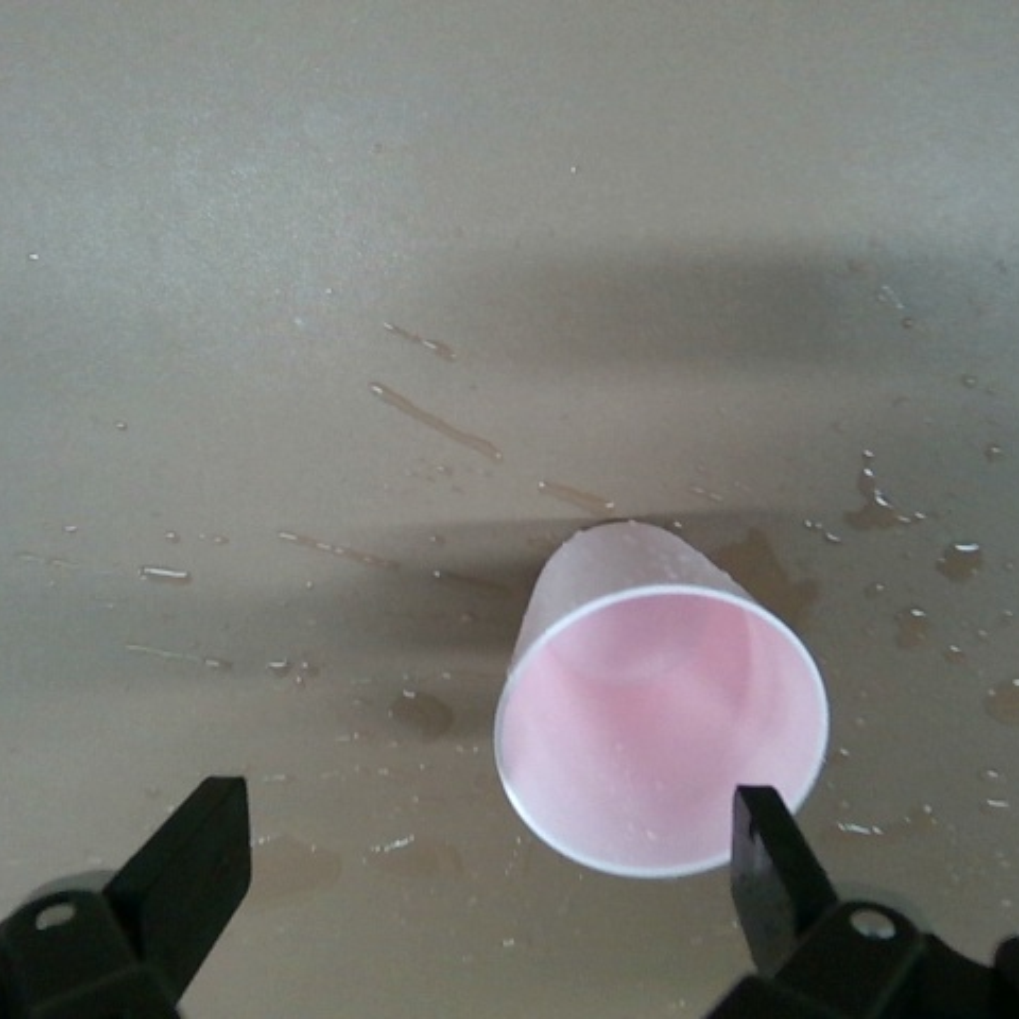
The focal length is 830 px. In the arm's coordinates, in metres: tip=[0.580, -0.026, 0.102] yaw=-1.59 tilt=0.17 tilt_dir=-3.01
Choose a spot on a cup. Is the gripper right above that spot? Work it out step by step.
Cup: pixel (676, 635)
Going straight down, the gripper lands at: (497, 734)
Gap right in the picture ≈ 0.056 m
Gap up in the picture ≈ -0.004 m
Picture right, in the arm's axes = (cos(yaw), sin(yaw)) = (cos(-1.59), sin(-1.59)) = (-0.019, -1.000)
Picture up, in the arm's axes = (-sin(yaw), cos(yaw)) = (1.000, -0.019)
Move = gap right · picture right + gap up · picture up = 0.056 · (-0.019, -1.000) + (-0.004) · (1.000, -0.019) = (-0.005, -0.056) m
Goal = tip + move = (0.580, -0.026) + (-0.005, -0.056) = (0.575, -0.082) m
Length of the move = √((-0.005)² + (-0.056)²) = 0.056 m
Lined up (within 0.02 m)? 0.056 ≥ 0.02, so no
